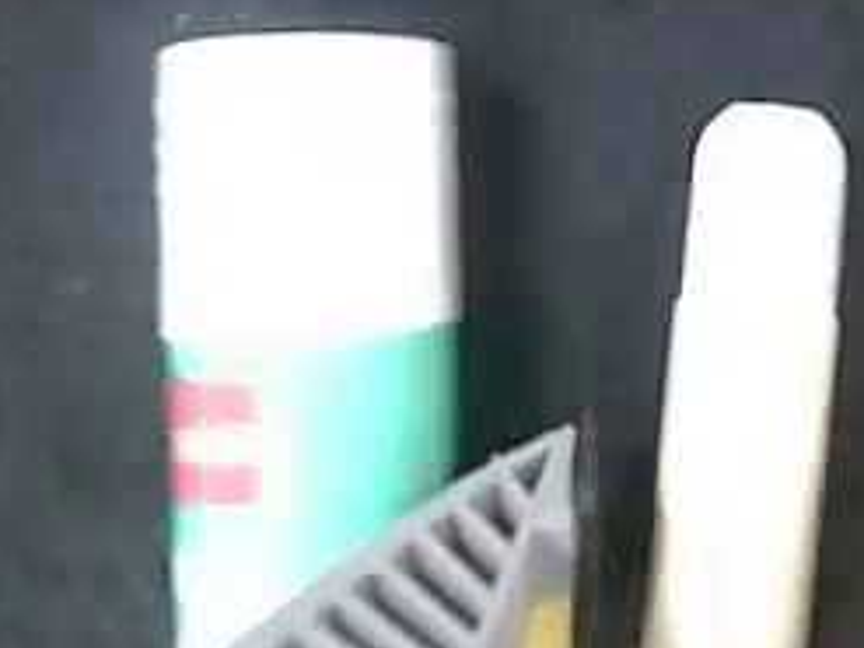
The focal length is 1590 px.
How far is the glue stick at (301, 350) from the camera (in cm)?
11.5
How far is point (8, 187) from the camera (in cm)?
12.8
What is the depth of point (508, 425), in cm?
12.8
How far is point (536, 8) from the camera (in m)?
0.12
